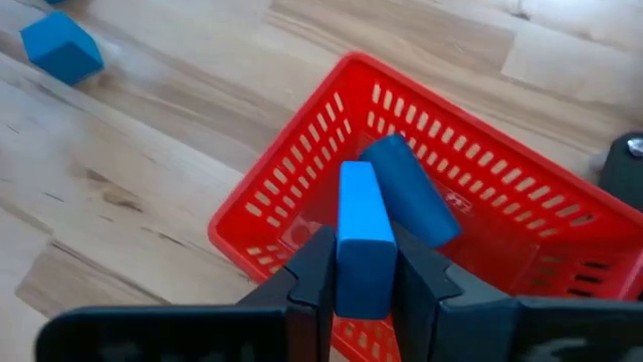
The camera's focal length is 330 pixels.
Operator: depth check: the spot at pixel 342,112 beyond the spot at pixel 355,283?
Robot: Yes.
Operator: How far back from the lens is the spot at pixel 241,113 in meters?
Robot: 0.221
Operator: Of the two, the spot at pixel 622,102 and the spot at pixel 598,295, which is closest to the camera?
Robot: spot at pixel 598,295
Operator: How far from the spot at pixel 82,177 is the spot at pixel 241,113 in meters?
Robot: 0.117
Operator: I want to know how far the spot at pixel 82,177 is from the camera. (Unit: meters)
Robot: 0.220
